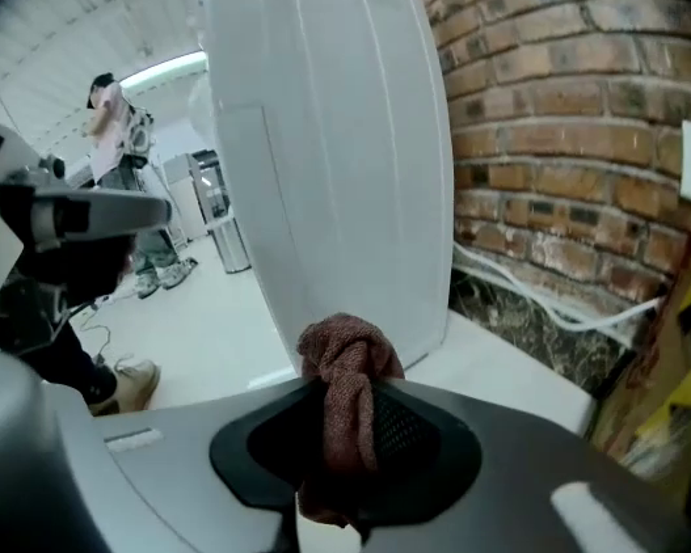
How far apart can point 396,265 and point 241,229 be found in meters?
0.178

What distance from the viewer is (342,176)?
174 mm

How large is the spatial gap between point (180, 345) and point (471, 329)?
841 mm

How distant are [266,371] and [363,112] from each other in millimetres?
476

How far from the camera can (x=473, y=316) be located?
410 mm

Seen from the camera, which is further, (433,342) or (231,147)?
(433,342)

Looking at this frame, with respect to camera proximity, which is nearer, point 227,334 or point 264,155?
point 264,155

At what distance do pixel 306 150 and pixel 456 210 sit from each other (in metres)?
0.373

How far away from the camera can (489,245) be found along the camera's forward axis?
1.139 ft

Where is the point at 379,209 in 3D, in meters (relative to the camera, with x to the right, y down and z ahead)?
(0.037, -0.073, 0.205)

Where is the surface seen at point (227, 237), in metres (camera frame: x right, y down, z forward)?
(-0.644, -0.212, 0.977)

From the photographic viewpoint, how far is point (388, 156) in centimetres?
18.8

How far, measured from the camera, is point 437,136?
0.207m

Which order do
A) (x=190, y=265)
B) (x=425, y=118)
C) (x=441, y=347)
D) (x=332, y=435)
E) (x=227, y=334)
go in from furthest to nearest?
(x=190, y=265) → (x=227, y=334) → (x=441, y=347) → (x=425, y=118) → (x=332, y=435)

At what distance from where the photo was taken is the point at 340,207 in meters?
0.185

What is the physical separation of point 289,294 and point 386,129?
19.7 cm

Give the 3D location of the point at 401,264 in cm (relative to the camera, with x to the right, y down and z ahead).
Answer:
(7.2, -1.6, 24.7)

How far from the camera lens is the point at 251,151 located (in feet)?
0.432

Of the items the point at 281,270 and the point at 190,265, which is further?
the point at 190,265

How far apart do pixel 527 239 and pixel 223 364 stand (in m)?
0.708

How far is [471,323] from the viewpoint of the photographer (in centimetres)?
41.6

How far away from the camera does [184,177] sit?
3.140 meters

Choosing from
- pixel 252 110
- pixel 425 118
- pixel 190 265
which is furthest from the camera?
pixel 190 265
